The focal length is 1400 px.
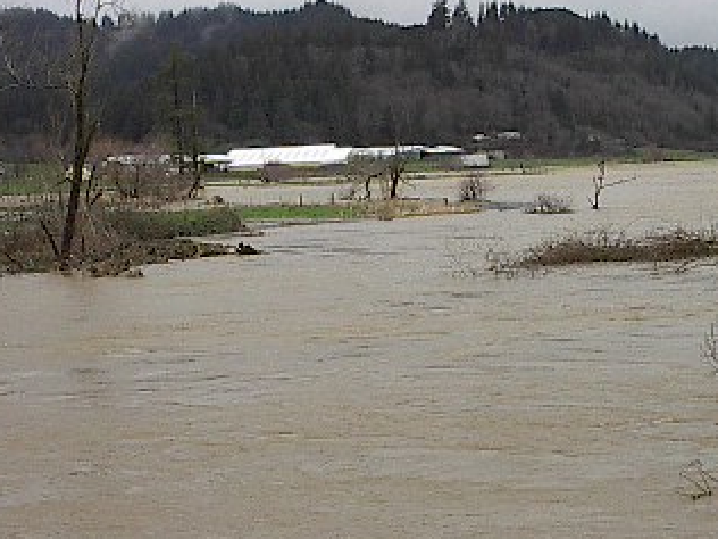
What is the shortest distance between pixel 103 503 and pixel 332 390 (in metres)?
5.95

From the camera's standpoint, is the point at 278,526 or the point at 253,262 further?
the point at 253,262

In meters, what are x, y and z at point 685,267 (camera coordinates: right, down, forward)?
(7.65, -0.06, 32.96)

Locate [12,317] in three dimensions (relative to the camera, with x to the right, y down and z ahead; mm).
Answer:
(-6769, 930, 27404)

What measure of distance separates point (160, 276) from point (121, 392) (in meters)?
17.5

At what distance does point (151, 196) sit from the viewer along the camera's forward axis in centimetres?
5845

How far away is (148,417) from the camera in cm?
1654

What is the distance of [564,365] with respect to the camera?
63.2ft

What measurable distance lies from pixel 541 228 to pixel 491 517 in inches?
1617

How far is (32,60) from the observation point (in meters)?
38.1

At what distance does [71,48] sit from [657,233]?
18.3 m

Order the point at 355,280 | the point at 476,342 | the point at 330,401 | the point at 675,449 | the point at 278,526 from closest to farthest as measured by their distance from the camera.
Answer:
the point at 278,526 → the point at 675,449 → the point at 330,401 → the point at 476,342 → the point at 355,280

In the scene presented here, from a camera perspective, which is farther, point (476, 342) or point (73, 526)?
point (476, 342)

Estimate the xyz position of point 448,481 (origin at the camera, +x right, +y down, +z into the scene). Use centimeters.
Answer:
(81, 190, 1271)

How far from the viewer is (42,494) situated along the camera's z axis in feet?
41.8

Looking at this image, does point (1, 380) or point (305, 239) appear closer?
point (1, 380)

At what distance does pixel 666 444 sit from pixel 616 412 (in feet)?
5.80

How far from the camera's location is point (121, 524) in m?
11.6

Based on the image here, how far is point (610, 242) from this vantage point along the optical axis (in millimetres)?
39000

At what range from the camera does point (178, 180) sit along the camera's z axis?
226 feet

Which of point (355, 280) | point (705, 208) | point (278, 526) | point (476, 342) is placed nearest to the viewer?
point (278, 526)

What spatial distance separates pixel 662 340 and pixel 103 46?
22.9 metres

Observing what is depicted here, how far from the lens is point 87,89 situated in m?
38.0
